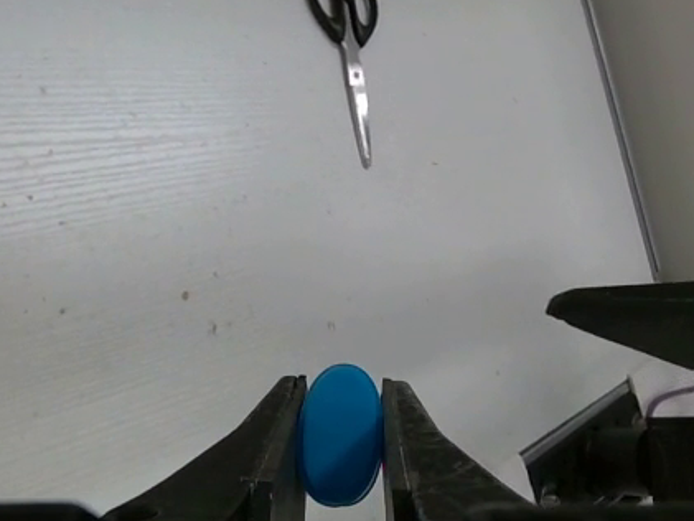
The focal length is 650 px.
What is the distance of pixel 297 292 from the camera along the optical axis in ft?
1.444

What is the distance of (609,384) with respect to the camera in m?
0.649

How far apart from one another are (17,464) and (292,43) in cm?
32.8

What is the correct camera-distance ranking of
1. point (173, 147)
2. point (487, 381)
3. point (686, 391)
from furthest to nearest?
point (686, 391) → point (487, 381) → point (173, 147)

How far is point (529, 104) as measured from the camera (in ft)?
2.132

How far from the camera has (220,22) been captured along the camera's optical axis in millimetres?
446

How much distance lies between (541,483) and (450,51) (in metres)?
0.393

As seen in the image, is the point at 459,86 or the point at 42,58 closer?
the point at 42,58

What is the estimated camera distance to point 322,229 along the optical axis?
1.521 feet

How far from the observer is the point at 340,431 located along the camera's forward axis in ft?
0.344

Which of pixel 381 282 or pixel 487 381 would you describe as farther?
pixel 487 381

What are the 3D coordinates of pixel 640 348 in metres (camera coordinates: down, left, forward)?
(0.027, -0.092, 0.195)

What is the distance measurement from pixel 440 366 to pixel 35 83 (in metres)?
0.335

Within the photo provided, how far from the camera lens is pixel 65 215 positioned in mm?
359

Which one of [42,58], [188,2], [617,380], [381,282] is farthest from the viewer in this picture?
[617,380]

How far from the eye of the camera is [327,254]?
1.513ft

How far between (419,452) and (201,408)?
0.310 meters

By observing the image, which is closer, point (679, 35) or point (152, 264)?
point (152, 264)

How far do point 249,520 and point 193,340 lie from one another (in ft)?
1.087

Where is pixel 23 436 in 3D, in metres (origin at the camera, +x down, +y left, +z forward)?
(0.089, 0.163, 0.323)

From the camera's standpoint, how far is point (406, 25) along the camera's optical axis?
558 mm

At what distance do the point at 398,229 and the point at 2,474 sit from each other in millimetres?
313

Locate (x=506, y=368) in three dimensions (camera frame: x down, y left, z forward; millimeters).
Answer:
(95, -141, 556)
